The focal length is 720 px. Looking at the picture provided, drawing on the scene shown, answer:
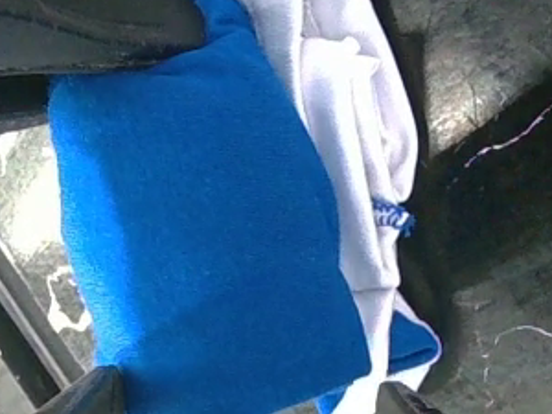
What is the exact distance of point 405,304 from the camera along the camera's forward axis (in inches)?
6.96

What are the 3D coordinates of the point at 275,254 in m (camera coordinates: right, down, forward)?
(0.000, 0.010, 0.146)

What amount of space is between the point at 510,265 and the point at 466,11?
2.24 inches

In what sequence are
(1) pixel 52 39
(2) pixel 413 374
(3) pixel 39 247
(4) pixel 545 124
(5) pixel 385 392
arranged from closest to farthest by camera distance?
(1) pixel 52 39
(5) pixel 385 392
(4) pixel 545 124
(2) pixel 413 374
(3) pixel 39 247

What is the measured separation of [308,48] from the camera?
0.534 feet

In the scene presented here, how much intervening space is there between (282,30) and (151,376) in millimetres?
78

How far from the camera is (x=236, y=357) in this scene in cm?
14.0

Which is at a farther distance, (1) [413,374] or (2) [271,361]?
(1) [413,374]

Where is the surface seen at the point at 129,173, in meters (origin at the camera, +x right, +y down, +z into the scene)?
(-0.028, -0.006, 0.140)

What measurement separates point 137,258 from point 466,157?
0.079m

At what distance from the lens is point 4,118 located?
137 millimetres

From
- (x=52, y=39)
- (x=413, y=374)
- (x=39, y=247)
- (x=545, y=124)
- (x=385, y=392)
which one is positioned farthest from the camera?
(x=39, y=247)

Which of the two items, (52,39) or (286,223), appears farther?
(286,223)

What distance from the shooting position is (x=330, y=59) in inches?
6.34

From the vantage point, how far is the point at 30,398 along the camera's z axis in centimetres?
29.5

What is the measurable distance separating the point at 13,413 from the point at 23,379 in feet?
0.064

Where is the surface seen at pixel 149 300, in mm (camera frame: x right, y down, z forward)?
(-24, 18, 137)

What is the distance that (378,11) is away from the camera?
0.170m

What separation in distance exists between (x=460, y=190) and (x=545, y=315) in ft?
0.115

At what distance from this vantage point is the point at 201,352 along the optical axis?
138mm

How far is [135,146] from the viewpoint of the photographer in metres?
0.141

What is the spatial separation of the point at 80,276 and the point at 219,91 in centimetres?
4.7

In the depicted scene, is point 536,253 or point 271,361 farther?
point 536,253
